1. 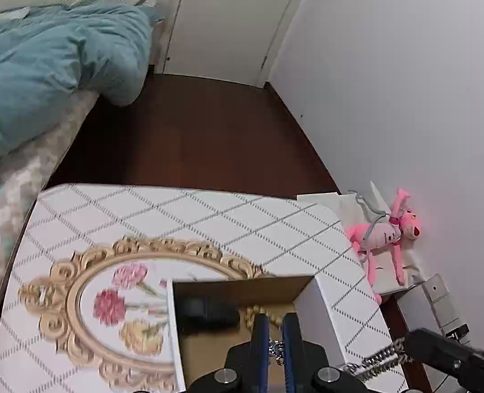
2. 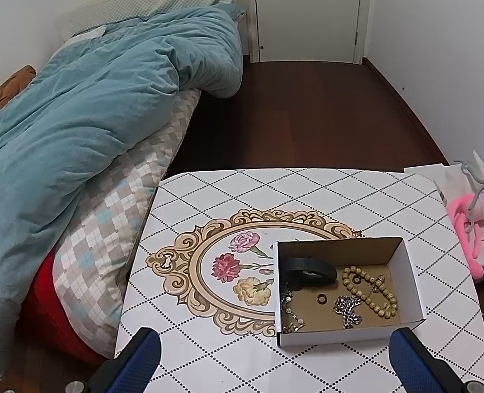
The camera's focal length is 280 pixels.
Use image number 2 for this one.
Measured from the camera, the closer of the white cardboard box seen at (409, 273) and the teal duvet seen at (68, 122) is the white cardboard box.
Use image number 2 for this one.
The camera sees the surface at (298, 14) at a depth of 70.1 inches.
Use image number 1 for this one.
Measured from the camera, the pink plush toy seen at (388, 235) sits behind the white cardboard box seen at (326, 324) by 21.1 inches.
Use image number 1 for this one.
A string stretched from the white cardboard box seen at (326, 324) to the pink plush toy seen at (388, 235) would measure 25.9 inches.
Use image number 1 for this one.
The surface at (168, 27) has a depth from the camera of 69.2 inches.
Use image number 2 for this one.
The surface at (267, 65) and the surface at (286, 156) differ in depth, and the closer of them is the surface at (286, 156).
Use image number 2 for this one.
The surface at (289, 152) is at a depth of 49.5 inches.
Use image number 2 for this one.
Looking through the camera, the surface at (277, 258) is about 12.6 inches away.
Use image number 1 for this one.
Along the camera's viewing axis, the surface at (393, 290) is 29.6 inches out.
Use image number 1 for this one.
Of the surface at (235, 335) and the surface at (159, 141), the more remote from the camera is the surface at (159, 141).
